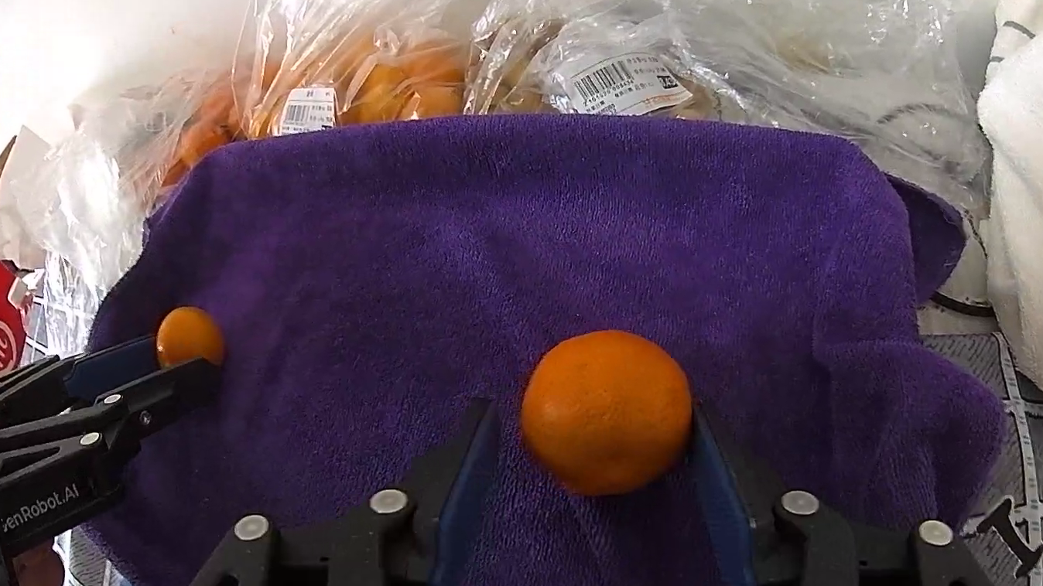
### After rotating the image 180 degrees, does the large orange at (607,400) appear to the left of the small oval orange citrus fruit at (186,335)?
Yes

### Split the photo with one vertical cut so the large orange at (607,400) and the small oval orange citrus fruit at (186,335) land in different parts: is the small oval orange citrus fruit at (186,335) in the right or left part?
Left

